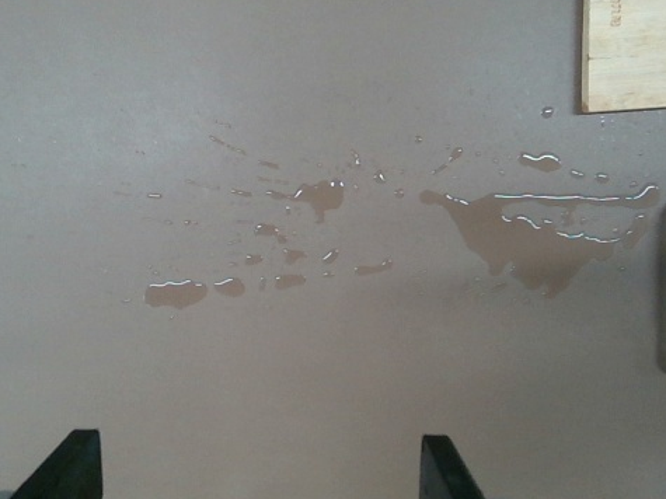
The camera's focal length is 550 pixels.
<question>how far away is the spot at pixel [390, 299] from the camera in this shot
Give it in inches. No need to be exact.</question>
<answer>Around 25 inches.</answer>
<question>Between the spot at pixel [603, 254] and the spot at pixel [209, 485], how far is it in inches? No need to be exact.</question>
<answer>Around 22 inches.</answer>
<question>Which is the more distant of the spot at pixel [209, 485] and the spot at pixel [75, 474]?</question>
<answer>The spot at pixel [209, 485].</answer>
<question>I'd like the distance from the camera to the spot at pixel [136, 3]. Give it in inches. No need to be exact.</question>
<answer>Around 22 inches.</answer>
